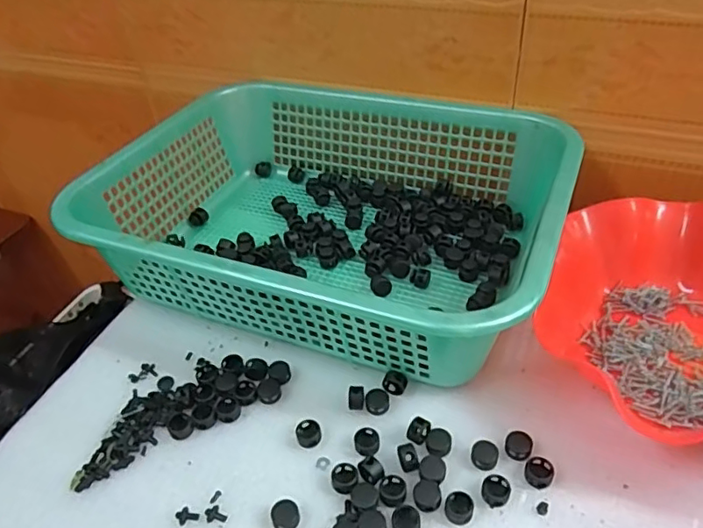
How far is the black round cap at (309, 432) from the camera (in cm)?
39.5
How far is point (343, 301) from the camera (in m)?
0.454
